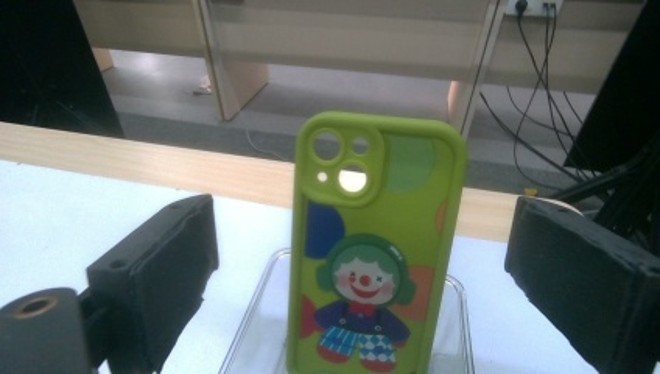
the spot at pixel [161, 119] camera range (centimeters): 181
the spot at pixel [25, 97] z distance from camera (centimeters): 123
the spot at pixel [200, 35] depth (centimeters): 152
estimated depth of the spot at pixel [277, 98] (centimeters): 201
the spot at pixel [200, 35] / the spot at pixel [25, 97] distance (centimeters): 70
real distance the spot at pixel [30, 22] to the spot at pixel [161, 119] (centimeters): 76
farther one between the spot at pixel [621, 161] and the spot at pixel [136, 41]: spot at pixel [136, 41]
